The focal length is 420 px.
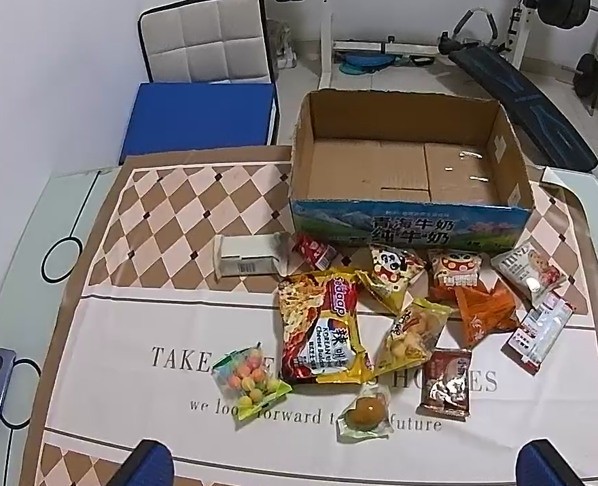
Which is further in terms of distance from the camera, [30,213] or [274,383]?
[30,213]

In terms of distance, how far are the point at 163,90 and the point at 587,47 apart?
221.1 cm

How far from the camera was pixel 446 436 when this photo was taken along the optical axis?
1.426ft

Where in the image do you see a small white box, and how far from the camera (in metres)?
(249, 256), 0.600 metres

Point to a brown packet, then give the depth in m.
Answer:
(448, 385), 0.468 m

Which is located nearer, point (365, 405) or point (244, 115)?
point (365, 405)

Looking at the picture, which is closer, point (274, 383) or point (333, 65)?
point (274, 383)

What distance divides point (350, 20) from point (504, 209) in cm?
192.5

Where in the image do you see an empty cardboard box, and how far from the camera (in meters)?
(409, 158), 0.692 meters

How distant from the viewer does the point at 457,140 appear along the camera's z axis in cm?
70.2

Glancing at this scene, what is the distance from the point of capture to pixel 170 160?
773 mm

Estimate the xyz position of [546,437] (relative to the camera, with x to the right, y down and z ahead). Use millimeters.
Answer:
(306, 231, 410)

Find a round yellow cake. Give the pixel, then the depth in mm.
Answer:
(365, 414), 450 mm

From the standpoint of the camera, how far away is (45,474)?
465 millimetres

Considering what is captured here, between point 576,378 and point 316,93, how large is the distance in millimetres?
586

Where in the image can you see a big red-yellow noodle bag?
(324,334)

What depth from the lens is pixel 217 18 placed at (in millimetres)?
1110

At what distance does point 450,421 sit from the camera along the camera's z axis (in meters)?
0.443

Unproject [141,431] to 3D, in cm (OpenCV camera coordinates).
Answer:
(-21.6, 24.0, 48.9)

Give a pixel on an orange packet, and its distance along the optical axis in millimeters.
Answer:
(484, 310), 507 millimeters

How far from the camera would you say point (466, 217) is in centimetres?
51.9

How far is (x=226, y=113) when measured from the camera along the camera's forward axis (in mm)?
1167

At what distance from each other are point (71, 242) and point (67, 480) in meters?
0.419
